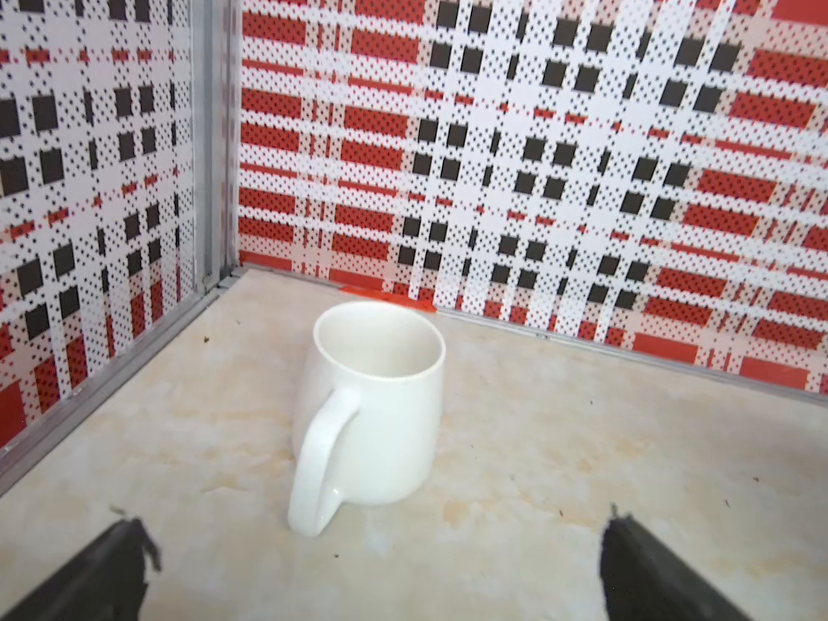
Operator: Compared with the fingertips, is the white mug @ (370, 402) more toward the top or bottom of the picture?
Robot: top
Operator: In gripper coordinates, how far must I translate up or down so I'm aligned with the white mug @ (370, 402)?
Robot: 8.1 cm down
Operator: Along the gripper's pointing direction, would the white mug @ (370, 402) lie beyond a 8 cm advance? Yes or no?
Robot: yes
